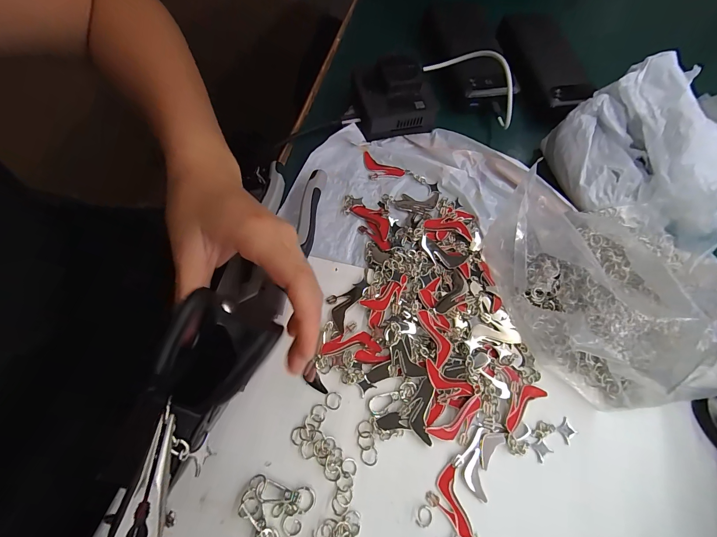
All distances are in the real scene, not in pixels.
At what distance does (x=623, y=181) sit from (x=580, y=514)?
27.8 cm

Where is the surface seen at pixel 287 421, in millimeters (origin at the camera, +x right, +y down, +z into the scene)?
(-52, 112, 246)

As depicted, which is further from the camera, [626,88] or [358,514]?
[626,88]

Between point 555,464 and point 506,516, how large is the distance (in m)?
0.05

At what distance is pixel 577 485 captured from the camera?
242 millimetres

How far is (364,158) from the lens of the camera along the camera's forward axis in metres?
0.34

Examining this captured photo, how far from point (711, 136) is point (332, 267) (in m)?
0.34

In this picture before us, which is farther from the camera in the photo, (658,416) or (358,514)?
(658,416)

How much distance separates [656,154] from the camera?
0.29 meters

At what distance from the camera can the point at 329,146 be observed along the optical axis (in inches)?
13.14

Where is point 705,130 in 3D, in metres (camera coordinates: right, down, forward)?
(0.291, -0.116, 0.272)

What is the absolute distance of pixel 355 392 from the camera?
0.838 feet

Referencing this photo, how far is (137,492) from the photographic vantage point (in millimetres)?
138

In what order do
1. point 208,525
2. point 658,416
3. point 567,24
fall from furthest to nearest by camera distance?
point 567,24 → point 658,416 → point 208,525

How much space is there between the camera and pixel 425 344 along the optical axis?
0.879 feet

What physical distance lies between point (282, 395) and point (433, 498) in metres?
0.13

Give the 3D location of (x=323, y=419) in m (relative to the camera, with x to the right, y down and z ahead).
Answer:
(-0.026, 0.111, 0.247)

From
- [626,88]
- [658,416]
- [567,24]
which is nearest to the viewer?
[658,416]

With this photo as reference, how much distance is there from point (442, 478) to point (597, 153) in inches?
12.68

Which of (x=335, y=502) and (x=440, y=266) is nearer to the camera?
(x=335, y=502)

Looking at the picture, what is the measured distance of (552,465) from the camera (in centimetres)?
24.5

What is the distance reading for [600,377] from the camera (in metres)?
0.26
